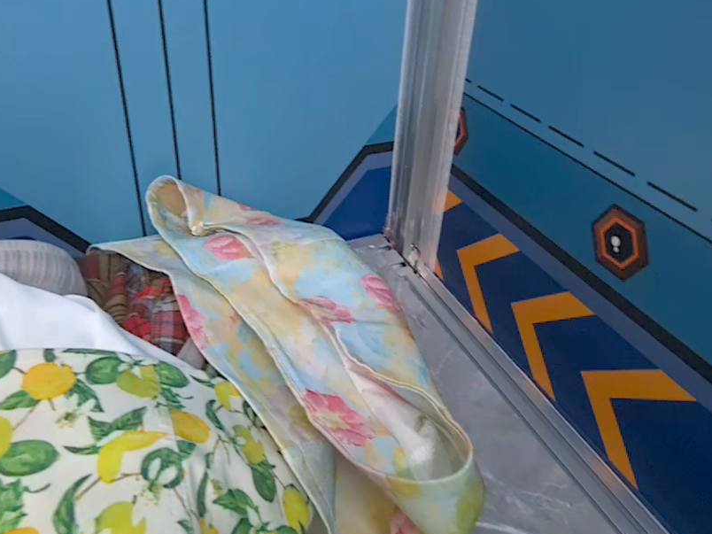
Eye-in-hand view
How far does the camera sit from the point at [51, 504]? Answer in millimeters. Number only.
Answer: 213
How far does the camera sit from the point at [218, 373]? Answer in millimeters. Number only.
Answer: 347
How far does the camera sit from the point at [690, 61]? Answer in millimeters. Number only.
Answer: 355
